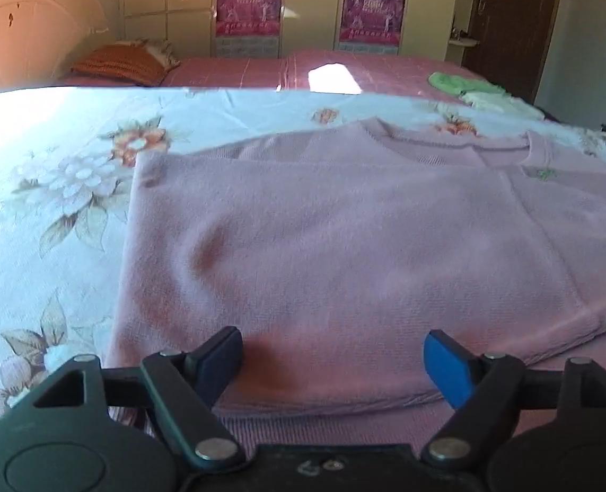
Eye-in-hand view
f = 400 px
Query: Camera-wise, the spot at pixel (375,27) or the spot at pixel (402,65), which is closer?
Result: The spot at pixel (402,65)
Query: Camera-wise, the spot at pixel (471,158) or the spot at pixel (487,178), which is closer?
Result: The spot at pixel (487,178)
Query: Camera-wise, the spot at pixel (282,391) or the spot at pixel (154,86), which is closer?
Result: The spot at pixel (282,391)
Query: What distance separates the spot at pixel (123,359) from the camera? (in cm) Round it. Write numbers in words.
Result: Fourteen centimetres
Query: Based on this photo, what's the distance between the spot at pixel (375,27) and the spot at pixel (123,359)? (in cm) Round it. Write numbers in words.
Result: Two hundred forty-seven centimetres
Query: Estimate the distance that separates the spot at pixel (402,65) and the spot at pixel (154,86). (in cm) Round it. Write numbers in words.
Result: One hundred seven centimetres
